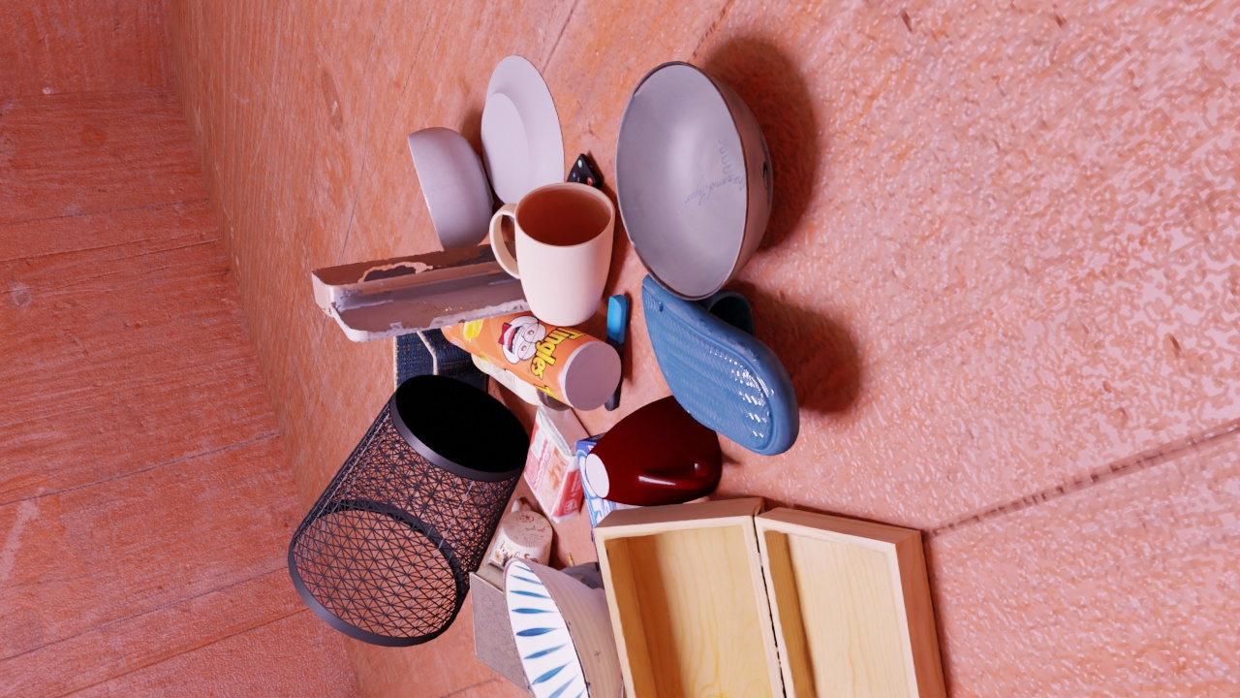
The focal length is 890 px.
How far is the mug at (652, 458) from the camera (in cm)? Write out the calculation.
Endpoints: (584, 459), (722, 459)
True span ≈ 10.8 cm
Span in the image = 722 - 584 = 138 px
Distance = focal length * true span / span in the image = 890 * 10.8 / 138 = 69.7 cm
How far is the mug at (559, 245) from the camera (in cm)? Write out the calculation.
Endpoints: (558, 182), (558, 326)
True span ≈ 12.3 cm
Span in the image = 326 - 182 = 144 px
Distance = focal length * true span / span in the image = 890 * 12.3 / 144 = 76.0 cm
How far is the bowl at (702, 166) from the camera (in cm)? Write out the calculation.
Endpoints: (690, 64), (690, 300)
True span ≈ 15.6 cm
Span in the image = 300 - 64 = 236 px
Distance = focal length * true span / span in the image = 890 * 15.6 / 236 = 58.8 cm
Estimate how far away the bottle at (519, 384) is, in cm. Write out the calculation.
Endpoints: (471, 356), (565, 409)
True span ≈ 11.1 cm
Span in the image = sqrt((565 - 471)^2 + (409 - 356)^2) = 108 px
Distance = focal length * true span / span in the image = 890 * 11.1 / 108 = 91.5 cm
